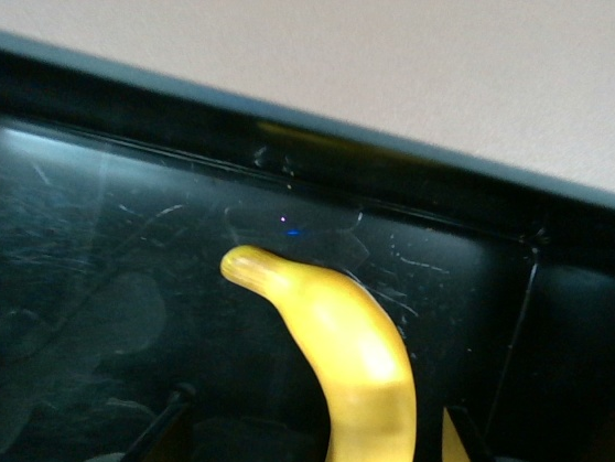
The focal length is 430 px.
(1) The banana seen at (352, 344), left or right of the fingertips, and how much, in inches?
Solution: Right 0.5 inches
